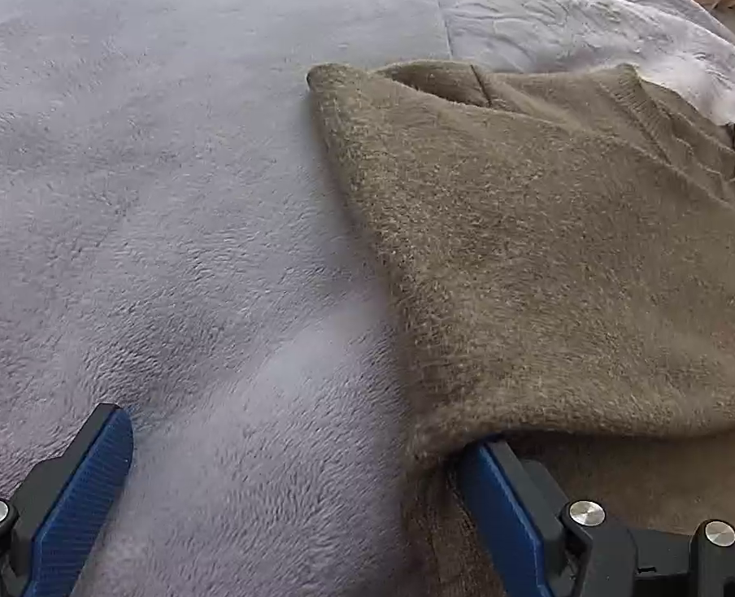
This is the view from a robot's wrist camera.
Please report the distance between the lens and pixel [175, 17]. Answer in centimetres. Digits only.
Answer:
19.1
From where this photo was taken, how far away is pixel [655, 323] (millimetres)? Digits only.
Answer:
158
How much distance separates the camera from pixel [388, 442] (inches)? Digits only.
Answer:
4.7
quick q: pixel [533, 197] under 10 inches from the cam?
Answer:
yes
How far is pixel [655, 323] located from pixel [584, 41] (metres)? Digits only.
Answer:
0.221
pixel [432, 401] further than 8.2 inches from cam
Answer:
no
